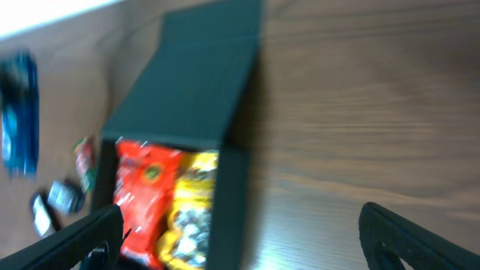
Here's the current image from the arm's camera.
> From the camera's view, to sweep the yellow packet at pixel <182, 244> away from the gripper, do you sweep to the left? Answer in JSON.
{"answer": "yes"}
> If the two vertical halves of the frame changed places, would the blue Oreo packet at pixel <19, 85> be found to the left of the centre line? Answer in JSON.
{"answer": "no"}
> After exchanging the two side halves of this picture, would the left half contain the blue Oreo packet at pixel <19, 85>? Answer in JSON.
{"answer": "no"}
